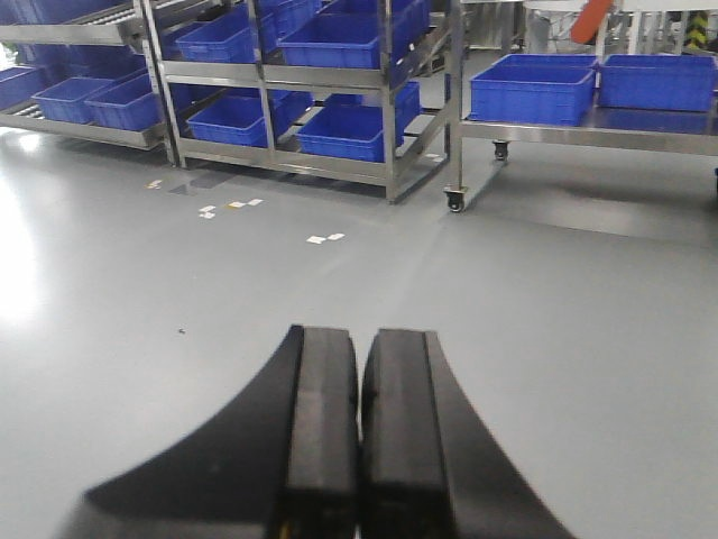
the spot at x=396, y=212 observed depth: 232.2 centimetres.
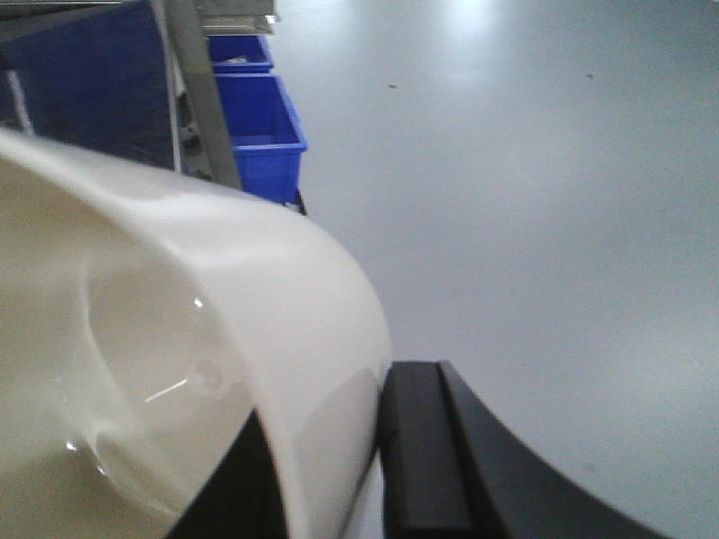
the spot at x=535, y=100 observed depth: 196.6 centimetres.
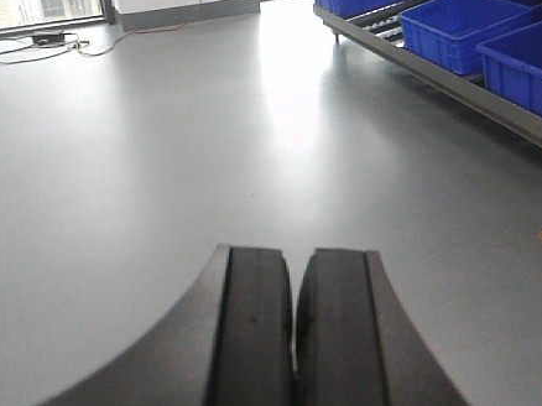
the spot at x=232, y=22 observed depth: 358.6 centimetres.
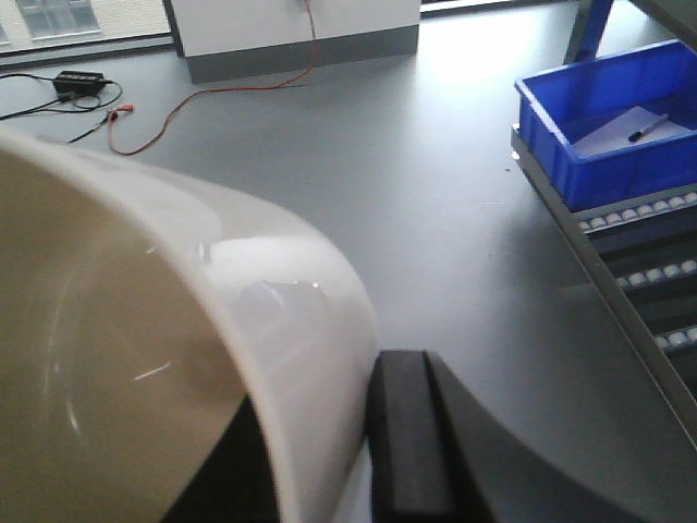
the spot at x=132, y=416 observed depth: 17.1 centimetres.
